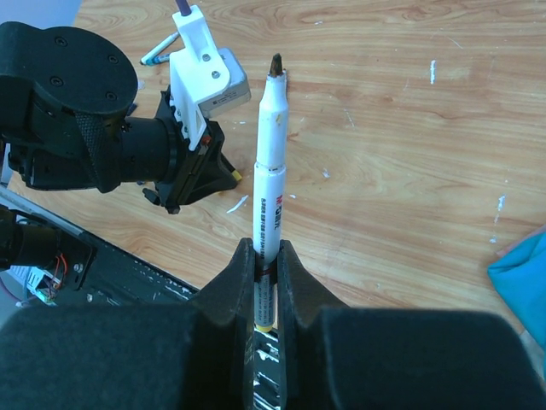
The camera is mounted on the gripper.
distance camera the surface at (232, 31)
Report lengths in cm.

46.7 cm.

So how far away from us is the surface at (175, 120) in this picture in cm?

28.4 cm.

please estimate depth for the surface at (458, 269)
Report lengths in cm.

27.9 cm.

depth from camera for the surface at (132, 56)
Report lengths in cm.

56.5 cm.

